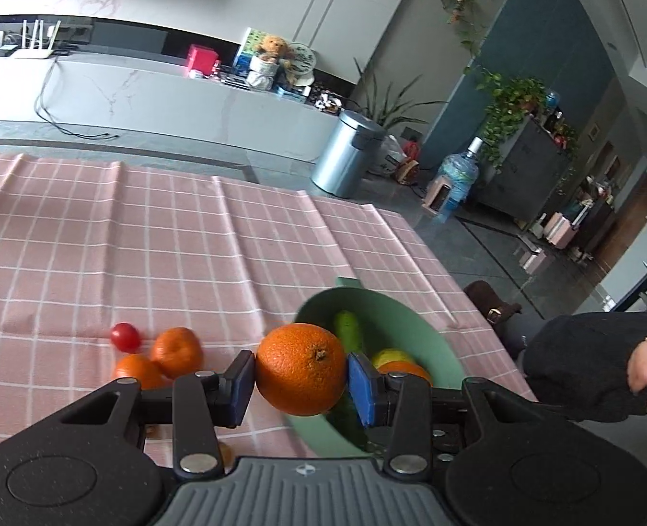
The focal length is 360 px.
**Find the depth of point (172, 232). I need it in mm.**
roughly 426 mm

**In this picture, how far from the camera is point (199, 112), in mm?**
roughly 1504 mm

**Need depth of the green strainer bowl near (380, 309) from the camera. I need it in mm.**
roughly 379 mm

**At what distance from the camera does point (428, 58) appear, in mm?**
roughly 2008 mm

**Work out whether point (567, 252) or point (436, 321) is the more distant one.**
point (567, 252)

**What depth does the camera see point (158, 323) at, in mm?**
roughly 315 mm

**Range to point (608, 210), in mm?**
roughly 3741 mm

